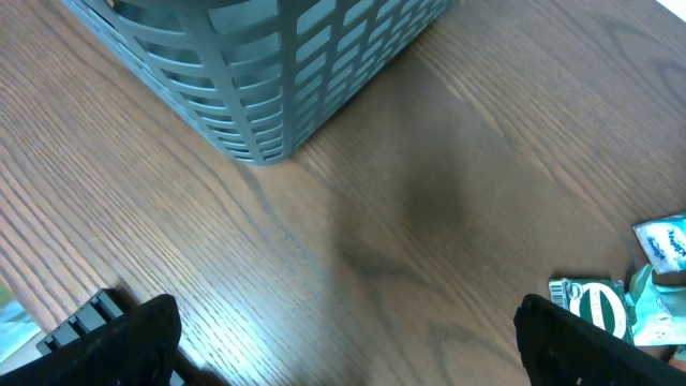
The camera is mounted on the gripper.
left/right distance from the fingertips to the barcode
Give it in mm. Approximately 210mm right.
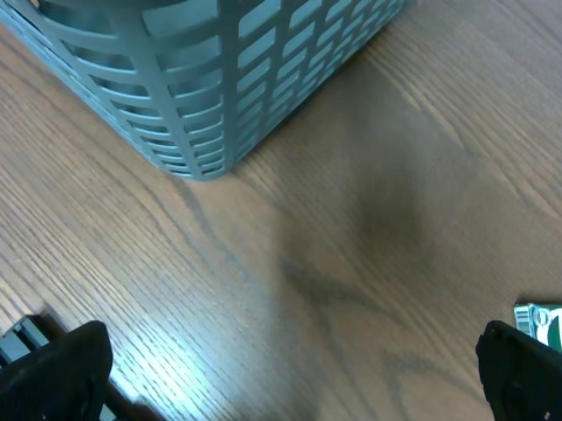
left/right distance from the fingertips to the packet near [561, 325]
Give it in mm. Approximately 235mm right.
